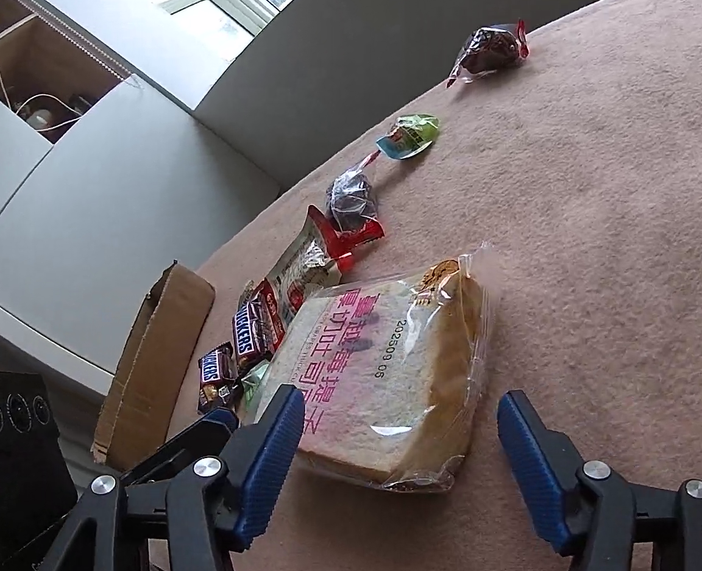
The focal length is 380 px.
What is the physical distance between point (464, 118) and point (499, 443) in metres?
0.223

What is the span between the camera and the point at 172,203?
708 mm

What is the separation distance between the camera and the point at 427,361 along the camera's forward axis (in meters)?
0.117

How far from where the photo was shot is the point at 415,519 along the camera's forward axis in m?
0.121

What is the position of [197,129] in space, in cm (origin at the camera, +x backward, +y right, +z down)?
(-81.8, -38.7, -38.3)

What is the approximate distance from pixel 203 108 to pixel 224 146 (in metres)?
0.116

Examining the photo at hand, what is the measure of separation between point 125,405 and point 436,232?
13.71 inches

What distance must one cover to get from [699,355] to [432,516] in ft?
0.357

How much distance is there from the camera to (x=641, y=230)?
4.38 inches

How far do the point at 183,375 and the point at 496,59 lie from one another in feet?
1.439

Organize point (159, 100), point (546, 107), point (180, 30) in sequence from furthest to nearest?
point (180, 30), point (159, 100), point (546, 107)

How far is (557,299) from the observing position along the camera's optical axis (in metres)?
0.127

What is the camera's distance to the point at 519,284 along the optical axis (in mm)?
145

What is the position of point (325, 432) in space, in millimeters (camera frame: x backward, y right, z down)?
(-132, -11, 55)

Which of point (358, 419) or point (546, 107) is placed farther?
point (546, 107)

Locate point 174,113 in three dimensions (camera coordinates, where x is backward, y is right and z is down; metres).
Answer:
(-0.775, -0.441, -0.416)

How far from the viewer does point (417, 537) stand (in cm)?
11.6

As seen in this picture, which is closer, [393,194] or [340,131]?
[393,194]

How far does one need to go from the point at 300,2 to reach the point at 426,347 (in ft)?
2.473

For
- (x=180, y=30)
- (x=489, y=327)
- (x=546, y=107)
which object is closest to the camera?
(x=489, y=327)

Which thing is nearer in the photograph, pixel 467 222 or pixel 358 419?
pixel 358 419

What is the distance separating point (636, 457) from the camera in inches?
3.06

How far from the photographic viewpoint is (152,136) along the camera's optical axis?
2.332 feet
